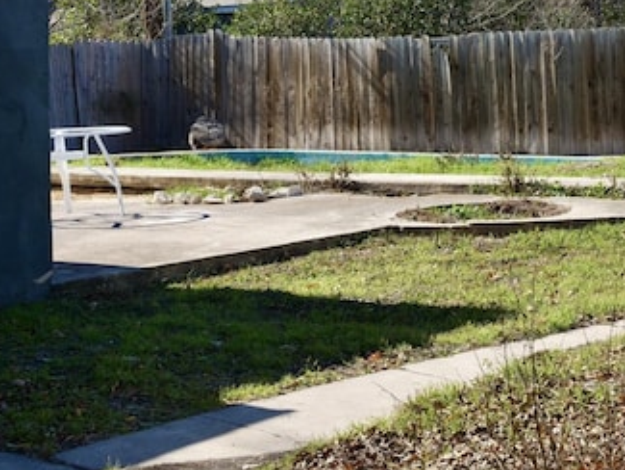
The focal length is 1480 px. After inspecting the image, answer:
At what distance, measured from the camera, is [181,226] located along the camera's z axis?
13.4 metres

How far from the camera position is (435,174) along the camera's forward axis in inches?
699

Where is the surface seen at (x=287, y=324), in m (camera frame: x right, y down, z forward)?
(-0.15, 0.55, 9.13)

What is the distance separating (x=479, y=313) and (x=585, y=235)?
9.71 ft

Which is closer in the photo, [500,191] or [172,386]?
[172,386]

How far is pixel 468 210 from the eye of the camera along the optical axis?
13618mm

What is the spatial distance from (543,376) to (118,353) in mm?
2609

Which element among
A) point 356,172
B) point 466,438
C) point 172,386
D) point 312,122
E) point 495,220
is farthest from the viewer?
point 312,122

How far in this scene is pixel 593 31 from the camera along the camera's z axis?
19.8 m

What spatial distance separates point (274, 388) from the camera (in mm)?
7638

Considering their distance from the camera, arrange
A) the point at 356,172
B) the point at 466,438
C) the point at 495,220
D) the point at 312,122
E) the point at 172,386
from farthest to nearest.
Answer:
the point at 312,122 → the point at 356,172 → the point at 495,220 → the point at 172,386 → the point at 466,438

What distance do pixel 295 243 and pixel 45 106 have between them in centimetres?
260

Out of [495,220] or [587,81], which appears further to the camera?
[587,81]

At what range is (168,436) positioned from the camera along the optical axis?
22.1 ft

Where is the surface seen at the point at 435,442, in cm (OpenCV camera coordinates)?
(50, 84, 600)

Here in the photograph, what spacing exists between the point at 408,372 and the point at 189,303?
2.49 meters

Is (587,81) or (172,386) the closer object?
(172,386)

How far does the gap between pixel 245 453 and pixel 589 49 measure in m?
14.6

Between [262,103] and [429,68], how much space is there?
338 centimetres

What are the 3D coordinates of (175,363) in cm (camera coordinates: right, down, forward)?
(-75, 70, 818)

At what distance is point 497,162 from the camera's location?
19468 mm

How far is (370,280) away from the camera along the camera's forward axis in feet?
35.1

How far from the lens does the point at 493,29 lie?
2789 centimetres
